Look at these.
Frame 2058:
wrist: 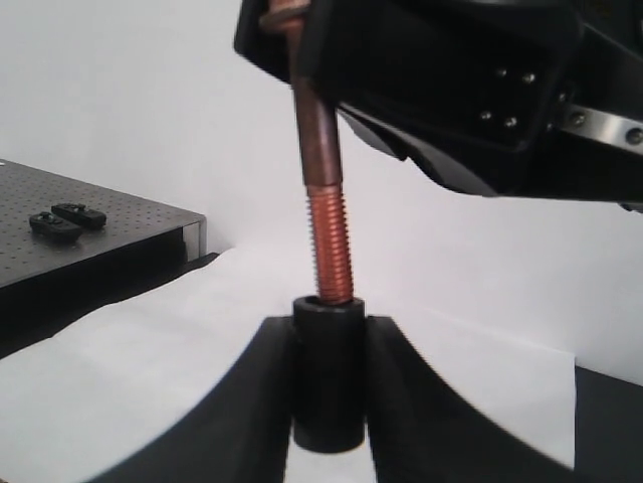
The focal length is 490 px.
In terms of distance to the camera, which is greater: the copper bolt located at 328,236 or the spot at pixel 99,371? the spot at pixel 99,371
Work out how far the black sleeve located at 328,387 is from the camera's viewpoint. 108 millimetres
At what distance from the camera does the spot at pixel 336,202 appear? 110 millimetres
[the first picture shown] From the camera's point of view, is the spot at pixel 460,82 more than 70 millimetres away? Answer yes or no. yes
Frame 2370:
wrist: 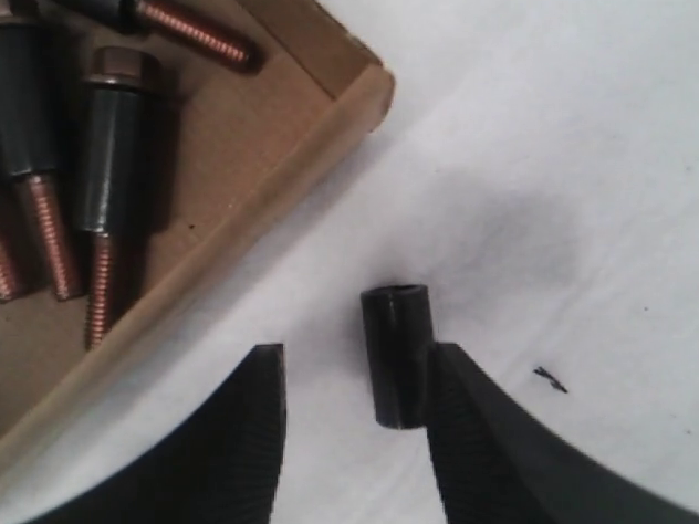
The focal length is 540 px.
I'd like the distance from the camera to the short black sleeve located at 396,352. 138 millimetres
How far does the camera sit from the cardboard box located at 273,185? 98 millimetres
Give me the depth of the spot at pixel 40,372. 143 millimetres
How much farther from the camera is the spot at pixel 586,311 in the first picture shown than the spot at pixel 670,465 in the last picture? 502 millimetres
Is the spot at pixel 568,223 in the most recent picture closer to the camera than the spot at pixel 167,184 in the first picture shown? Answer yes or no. yes
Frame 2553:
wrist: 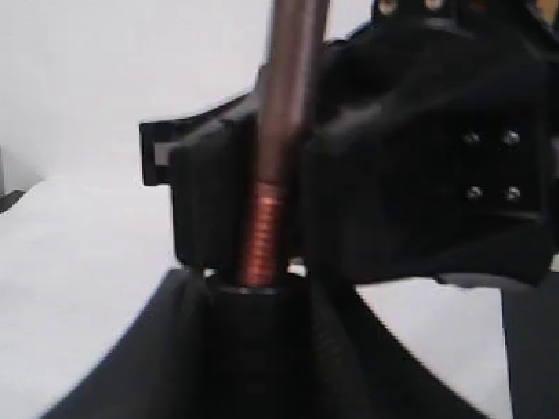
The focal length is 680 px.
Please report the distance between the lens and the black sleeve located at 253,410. 108 millimetres
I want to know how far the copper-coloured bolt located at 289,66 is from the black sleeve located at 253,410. 53 millimetres
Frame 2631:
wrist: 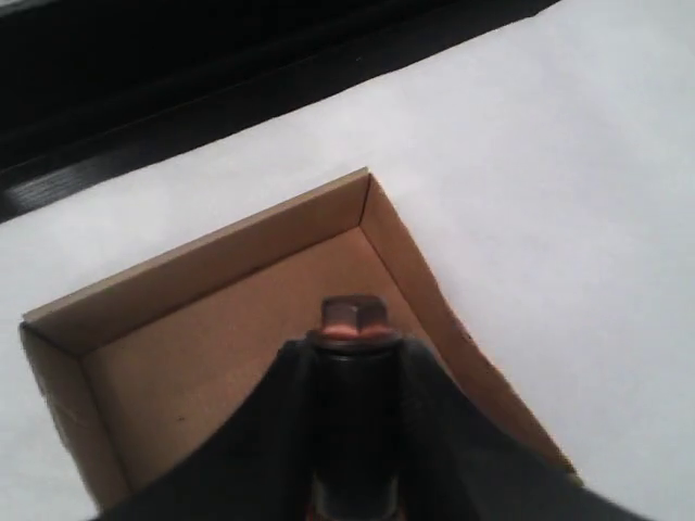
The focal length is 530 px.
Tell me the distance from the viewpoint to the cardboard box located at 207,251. 233 millimetres
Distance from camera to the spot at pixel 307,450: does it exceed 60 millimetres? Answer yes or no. yes
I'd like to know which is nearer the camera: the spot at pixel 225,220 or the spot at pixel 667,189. the spot at pixel 225,220
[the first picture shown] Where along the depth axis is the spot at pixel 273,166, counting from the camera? 818 millimetres
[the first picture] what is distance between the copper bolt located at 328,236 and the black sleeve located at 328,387 33 millimetres
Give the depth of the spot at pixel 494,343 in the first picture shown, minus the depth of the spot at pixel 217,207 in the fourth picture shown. 395 millimetres
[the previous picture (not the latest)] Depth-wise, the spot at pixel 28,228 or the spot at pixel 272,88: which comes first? the spot at pixel 272,88
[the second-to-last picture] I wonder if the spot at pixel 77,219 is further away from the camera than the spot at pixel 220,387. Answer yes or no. yes
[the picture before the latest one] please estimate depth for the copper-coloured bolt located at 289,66 105 millimetres
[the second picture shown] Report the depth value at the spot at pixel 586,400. 154 millimetres
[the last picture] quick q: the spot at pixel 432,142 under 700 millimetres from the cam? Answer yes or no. yes
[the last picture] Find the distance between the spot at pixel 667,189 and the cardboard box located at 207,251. 287 millimetres
